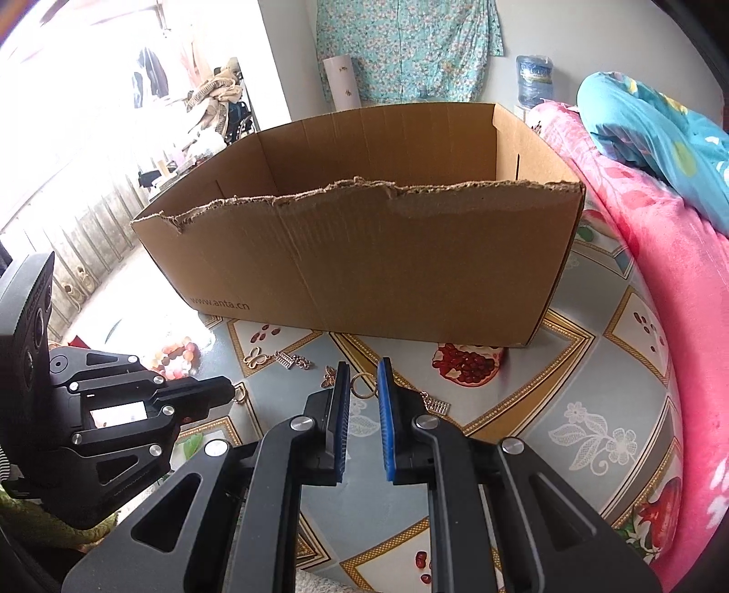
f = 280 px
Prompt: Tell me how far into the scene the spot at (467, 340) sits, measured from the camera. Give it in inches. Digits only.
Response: 6.7

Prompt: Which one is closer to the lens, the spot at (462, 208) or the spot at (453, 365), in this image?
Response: spot at (462, 208)

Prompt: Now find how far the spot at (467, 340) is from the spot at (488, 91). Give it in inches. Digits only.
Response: 82.6

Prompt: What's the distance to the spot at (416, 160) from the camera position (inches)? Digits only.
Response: 11.5

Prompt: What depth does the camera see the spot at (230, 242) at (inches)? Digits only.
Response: 6.0

